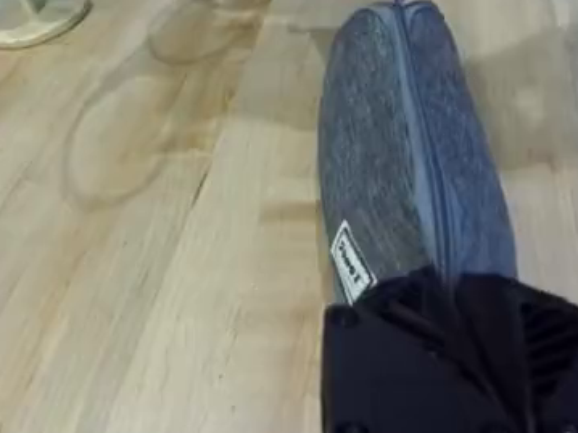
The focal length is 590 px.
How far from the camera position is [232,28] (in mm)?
498

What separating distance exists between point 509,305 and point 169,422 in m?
0.175

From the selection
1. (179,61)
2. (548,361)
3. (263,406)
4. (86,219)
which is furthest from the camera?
(179,61)

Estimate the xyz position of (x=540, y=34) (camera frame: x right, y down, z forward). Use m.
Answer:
(0.178, -0.129, 0.414)

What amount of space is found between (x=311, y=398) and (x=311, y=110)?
21.0 cm

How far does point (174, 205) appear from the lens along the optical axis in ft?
1.206

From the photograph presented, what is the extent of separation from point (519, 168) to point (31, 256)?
29.4 centimetres

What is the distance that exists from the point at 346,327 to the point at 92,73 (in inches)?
16.00

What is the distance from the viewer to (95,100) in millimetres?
463

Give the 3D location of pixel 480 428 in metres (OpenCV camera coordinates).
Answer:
(0.040, 0.044, 0.119)

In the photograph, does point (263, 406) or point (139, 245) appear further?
point (139, 245)

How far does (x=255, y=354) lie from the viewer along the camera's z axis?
0.936 feet

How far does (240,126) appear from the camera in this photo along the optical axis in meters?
0.409

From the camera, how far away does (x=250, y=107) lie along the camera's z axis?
16.58 inches

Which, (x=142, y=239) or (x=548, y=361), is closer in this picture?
(x=548, y=361)

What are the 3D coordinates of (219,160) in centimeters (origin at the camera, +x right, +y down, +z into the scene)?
(-4.5, -3.7, 38.8)

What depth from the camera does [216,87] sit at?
1.457 feet

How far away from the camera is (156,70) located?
1.565 feet

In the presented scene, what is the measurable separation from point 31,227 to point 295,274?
0.181 meters

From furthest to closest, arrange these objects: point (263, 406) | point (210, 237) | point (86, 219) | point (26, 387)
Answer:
1. point (86, 219)
2. point (210, 237)
3. point (26, 387)
4. point (263, 406)

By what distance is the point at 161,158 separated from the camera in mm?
401

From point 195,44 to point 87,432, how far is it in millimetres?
327

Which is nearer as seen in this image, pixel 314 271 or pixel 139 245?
pixel 314 271
